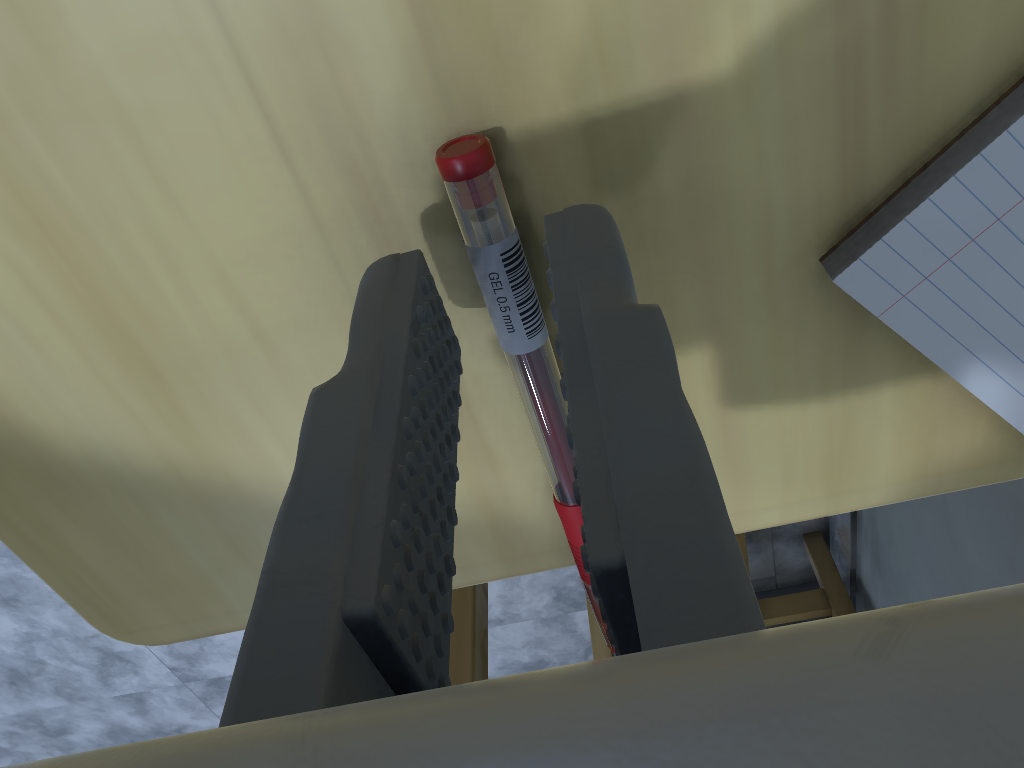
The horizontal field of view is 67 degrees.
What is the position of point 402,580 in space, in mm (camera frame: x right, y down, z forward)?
(-11, 20, 80)

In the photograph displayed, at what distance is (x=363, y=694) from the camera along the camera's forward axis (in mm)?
74

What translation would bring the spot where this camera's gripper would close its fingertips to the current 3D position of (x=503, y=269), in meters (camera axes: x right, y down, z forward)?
(0.001, 0.006, -0.006)

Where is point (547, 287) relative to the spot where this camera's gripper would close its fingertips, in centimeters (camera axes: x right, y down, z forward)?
(0.9, 0.7, 0.7)

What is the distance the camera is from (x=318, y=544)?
0.079 m

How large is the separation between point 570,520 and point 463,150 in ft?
0.292

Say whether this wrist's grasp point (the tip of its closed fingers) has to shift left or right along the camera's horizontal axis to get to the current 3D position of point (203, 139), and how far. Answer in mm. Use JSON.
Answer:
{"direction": "left", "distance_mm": 49}

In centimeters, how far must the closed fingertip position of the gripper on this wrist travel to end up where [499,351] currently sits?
2.5

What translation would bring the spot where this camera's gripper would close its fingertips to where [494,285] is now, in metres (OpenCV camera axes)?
(-0.001, 0.008, -0.004)

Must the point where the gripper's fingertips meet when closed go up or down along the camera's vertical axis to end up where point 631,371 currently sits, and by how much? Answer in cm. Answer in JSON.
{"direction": "down", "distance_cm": 2.5}

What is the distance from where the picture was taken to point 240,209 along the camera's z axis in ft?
0.457

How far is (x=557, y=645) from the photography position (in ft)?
5.076

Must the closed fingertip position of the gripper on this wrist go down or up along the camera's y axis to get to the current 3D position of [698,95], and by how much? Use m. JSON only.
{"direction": "up", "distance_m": 0.022}

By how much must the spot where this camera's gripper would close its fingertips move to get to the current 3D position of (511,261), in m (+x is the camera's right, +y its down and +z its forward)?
(0.002, 0.004, -0.007)

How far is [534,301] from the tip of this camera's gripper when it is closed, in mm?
13

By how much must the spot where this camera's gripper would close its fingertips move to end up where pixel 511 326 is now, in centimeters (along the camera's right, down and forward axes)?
(0.2, 1.5, 0.1)

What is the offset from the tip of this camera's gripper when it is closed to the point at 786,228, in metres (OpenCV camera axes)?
(0.054, -0.003, 0.001)

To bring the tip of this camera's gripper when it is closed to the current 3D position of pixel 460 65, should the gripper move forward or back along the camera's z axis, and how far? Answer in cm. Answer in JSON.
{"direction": "back", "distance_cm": 1.9}
